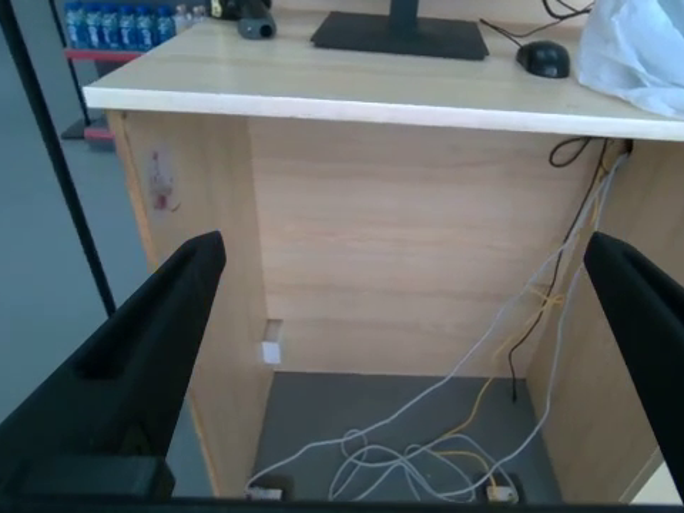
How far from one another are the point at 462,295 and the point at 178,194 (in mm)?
690

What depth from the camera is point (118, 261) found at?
1717mm

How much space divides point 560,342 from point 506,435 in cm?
26.3

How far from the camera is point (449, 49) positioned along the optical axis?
538 millimetres

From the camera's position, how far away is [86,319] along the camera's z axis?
1.498 metres

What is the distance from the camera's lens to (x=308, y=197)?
35.81 inches

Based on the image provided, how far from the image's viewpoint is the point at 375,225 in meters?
0.946

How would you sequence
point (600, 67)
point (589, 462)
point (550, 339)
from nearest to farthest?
point (600, 67) → point (589, 462) → point (550, 339)

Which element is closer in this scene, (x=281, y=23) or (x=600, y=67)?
(x=600, y=67)

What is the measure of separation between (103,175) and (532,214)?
191.8 cm

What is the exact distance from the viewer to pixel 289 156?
861 millimetres

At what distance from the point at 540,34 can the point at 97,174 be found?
2.038 metres

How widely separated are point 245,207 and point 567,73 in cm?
56.6

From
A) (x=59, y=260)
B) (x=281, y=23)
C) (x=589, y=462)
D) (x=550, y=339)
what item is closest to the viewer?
(x=281, y=23)

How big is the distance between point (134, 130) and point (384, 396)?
889 millimetres

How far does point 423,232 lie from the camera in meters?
0.953

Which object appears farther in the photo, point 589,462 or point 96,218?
point 96,218

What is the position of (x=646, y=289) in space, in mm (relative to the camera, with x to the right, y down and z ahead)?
(68, 8, 100)

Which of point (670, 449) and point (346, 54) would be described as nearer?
point (670, 449)

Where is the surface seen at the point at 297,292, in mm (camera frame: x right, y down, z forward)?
(-109, 85, 1055)

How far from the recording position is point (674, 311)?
0.096 meters

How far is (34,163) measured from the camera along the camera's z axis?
208.0 centimetres

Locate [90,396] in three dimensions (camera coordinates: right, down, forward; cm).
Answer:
(-4.0, 2.3, 7.5)
